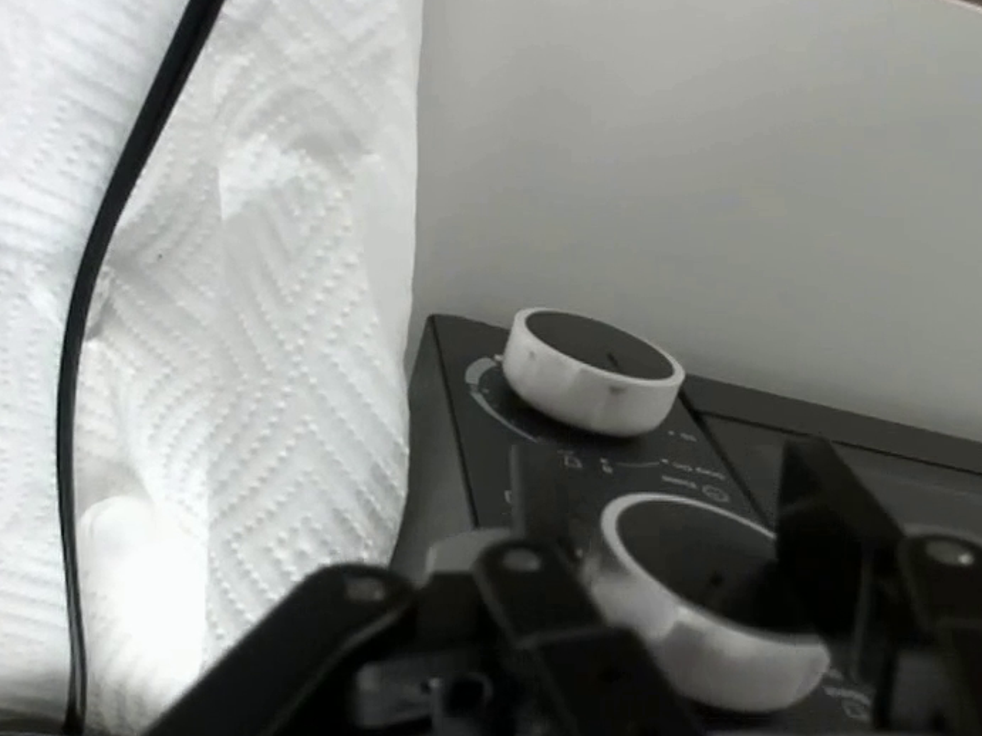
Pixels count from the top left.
The span of the knob at pixel <581, 368> from edge to edge is 0.040 metres.
